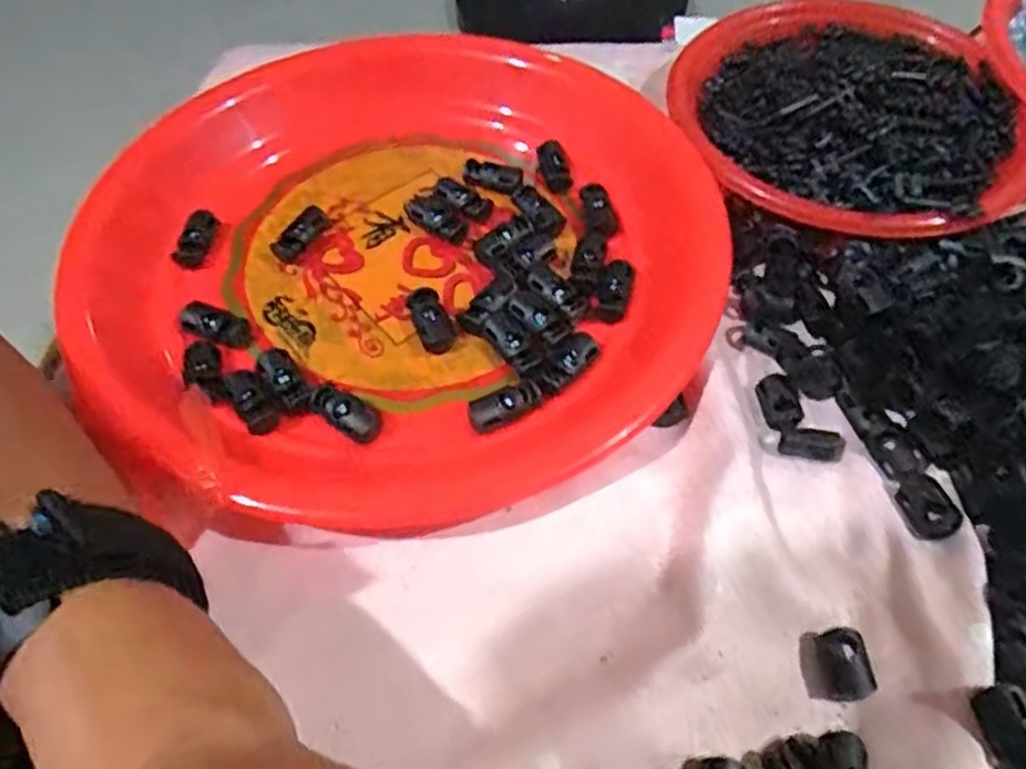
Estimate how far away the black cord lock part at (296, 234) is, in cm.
32.5
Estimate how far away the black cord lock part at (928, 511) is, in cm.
24.9
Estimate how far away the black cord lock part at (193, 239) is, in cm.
32.6
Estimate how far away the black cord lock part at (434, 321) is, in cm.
29.8
